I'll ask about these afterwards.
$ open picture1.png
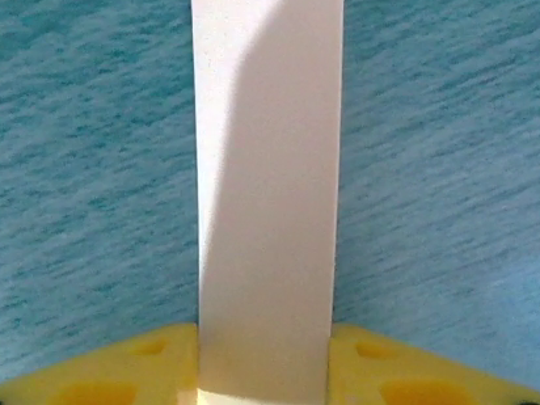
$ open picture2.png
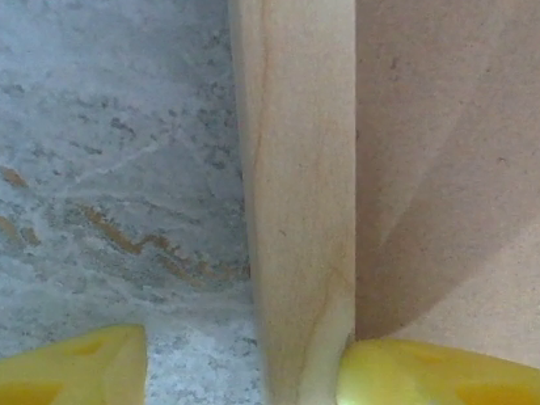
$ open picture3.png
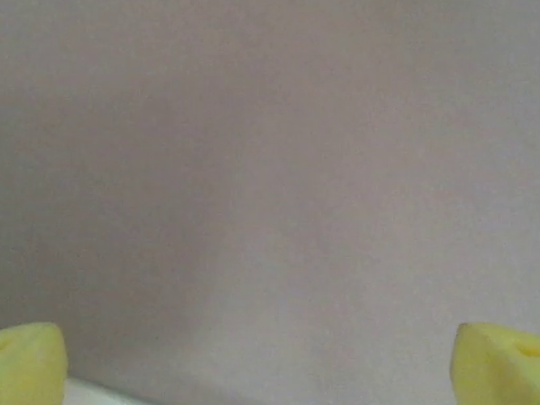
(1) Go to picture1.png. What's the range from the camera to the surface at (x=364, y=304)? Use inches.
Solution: 4
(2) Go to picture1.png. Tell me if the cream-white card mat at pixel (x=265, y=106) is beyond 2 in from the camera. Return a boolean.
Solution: True
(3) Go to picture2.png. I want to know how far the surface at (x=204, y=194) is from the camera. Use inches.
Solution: 3
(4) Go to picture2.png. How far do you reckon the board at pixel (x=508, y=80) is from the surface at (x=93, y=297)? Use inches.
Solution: 3
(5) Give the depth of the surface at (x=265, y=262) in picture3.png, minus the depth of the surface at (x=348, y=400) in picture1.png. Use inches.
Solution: 5
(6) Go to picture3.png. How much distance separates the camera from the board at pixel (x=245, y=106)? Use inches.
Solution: 8
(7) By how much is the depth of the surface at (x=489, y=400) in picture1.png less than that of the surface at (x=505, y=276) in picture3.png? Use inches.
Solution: 7
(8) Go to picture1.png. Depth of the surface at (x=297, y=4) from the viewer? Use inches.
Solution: 3
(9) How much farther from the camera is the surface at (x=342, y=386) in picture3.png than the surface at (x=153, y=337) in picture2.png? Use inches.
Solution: 4
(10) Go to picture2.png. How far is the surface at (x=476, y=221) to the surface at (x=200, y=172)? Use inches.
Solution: 2
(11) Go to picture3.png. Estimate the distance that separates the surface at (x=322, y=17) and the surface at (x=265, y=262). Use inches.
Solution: 5
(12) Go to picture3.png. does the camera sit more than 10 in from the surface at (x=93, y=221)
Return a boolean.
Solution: False
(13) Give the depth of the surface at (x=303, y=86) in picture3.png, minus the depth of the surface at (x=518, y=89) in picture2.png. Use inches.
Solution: 5
